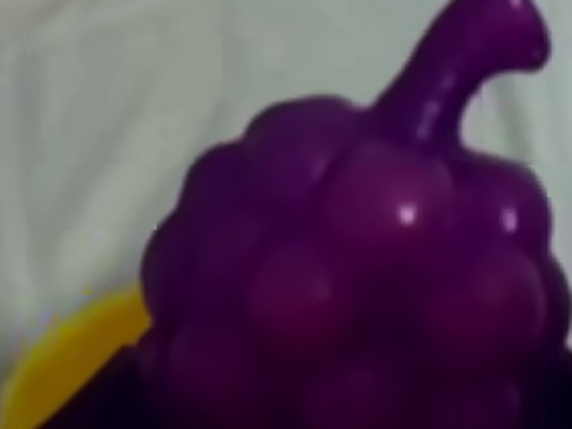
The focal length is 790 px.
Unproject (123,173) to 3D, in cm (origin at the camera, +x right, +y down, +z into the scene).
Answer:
(-9.6, -2.3, 45.7)

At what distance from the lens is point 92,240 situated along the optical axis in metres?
0.448

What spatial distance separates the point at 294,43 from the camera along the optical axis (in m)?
0.466

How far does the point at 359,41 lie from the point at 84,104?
0.567ft

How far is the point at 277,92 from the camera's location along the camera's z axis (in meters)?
0.458

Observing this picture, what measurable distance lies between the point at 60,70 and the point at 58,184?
78 millimetres

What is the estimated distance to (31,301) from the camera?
1.451ft

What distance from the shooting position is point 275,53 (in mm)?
466

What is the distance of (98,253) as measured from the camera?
445mm

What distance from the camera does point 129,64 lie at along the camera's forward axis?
1.568 ft

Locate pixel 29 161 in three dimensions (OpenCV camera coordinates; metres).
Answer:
(-0.158, -0.031, 0.468)

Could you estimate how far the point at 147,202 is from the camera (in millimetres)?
449

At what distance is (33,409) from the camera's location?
0.323 metres

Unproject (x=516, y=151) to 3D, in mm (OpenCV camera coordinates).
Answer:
(128, -34, 425)
